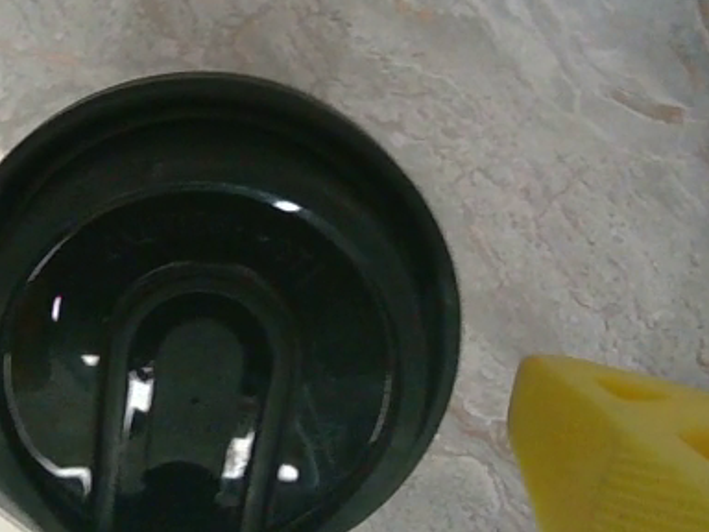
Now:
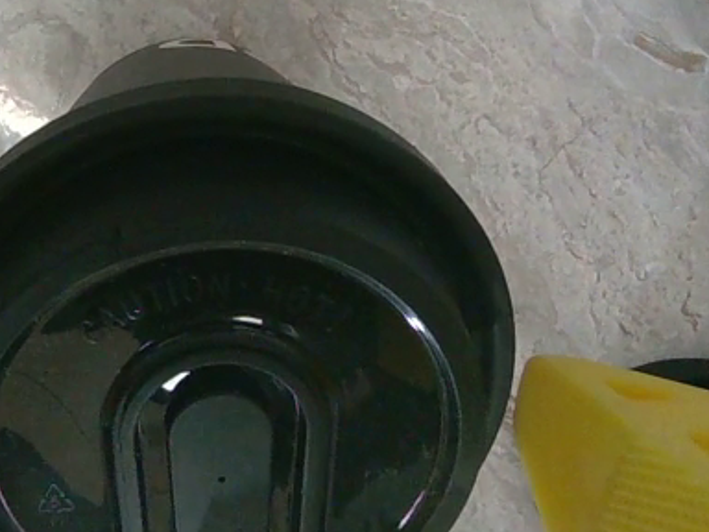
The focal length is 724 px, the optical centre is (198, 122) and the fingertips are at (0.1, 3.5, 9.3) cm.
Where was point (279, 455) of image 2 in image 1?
[242, 388]
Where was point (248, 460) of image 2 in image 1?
[219, 387]
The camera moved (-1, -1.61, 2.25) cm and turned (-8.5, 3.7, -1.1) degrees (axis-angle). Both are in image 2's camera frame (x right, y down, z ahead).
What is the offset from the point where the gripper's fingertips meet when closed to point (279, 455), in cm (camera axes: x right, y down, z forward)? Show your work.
Match in image 1: (242, 388)
Lens distortion: small
With the camera's turn undone = (242, 388) rotated by (8.5, -3.7, 1.1) degrees = (190, 272)
Parallax in y = 272 - 455 = -183 px
Pixels from centre = 272 - 122 = 150 px
Depth = (focal length * move down - pixels from centre * move ahead) / parallax = (724 * (-1.61) - 150 * 2.25) / (-183) = (-1165.64 - 337.5) / (-183) = -1503.14 / (-183) = 8.2 cm
Right of the camera = (x - centre x) * depth / focal length = (279 - 198) * 8.2 / 724 = 0.9 cm
Down from the camera = (y - centre y) * depth / focal length = (455 - 122) * 8.2 / 724 = 3.8 cm
From the fingertips = (right, down, depth) - fingertips = (0.9, 3.8, 8.2) - (0.1, 3.5, 9.3) = (0.8, 0.3, -1.1) cm
Between the fingers? yes
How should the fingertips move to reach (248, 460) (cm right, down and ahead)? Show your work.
Match in image 1: (219, 387)
Lens distortion: small
With the camera's turn undone = (219, 387) rotated by (8.5, -3.7, 1.1) degrees = (168, 271)
Parallax in y = 271 - 460 = -189 px
Pixels from centre = 271 - 122 = 149 px
Depth = (focal length * move down - pixels from centre * move ahead) / parallax = (724 * (-1.61) - 149 * 2.25) / (-189) = (-1165.64 - 335.25) / (-189) = -1500.89 / (-189) = 7.9 cm
Right of the camera = (x - centre x) * depth / focal length = (248 - 198) * 7.9 / 724 = 0.5 cm
Down from the camera = (y - centre y) * depth / focal length = (460 - 122) * 7.9 / 724 = 3.7 cm
From the fingertips = (right, down, depth) - fingertips = (0.5, 3.7, 7.9) - (0.1, 3.5, 9.3) = (0.4, 0.2, -1.4) cm
Between the fingers? yes
